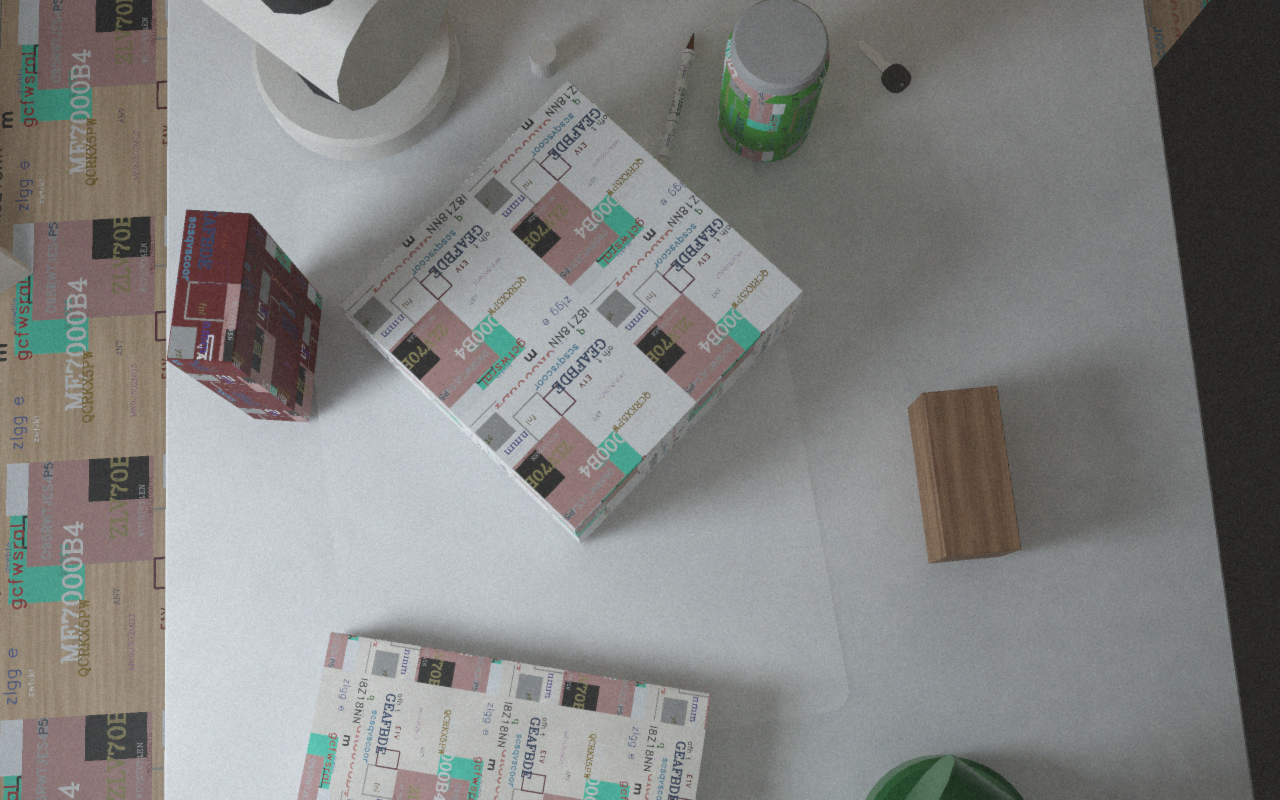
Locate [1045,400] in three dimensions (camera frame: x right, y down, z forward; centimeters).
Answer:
(27.3, 0.0, 95.9)

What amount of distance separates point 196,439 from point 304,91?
0.807ft

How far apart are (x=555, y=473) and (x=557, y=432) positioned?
0.083ft

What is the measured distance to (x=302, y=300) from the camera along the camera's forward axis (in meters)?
0.92

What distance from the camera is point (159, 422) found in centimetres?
171.7

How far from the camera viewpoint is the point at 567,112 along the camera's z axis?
910 millimetres

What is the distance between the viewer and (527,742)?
0.88m

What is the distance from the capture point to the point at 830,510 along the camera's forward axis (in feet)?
3.10

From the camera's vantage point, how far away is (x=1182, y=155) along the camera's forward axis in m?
1.30

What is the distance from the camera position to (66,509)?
169.7 centimetres

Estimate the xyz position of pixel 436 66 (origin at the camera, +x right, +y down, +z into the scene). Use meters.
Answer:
(-0.138, -0.227, 0.969)

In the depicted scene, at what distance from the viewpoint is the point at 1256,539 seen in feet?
3.91

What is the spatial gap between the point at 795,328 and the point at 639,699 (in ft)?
0.89

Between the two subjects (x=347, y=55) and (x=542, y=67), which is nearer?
(x=347, y=55)

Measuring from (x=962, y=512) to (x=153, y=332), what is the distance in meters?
1.17

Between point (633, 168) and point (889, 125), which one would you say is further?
point (889, 125)

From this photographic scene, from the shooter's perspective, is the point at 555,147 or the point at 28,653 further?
the point at 28,653

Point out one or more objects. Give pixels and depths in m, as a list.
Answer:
- block [963, 475]: 0.896 m
- box [244, 317]: 0.796 m
